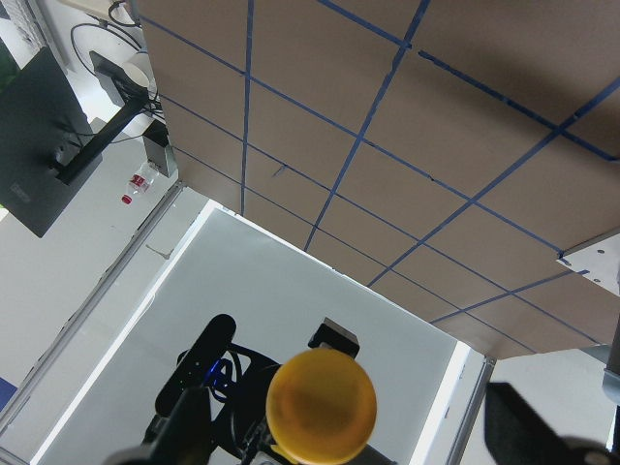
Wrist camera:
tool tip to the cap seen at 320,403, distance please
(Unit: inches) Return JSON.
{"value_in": 1}
